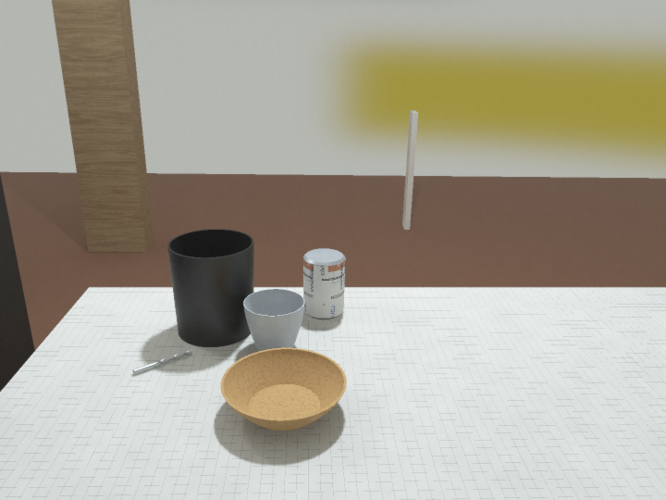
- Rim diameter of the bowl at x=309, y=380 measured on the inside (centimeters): 15.9
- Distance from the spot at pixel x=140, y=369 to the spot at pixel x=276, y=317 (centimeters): 21.4
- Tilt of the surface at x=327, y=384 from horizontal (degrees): 49
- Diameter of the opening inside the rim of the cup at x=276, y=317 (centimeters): 9.3
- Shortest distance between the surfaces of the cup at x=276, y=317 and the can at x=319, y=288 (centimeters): 6.4
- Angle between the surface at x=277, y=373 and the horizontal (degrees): 47
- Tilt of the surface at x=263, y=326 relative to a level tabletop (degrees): 80
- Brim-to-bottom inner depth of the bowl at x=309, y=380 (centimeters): 3.9
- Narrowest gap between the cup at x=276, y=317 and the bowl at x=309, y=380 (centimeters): 3.6
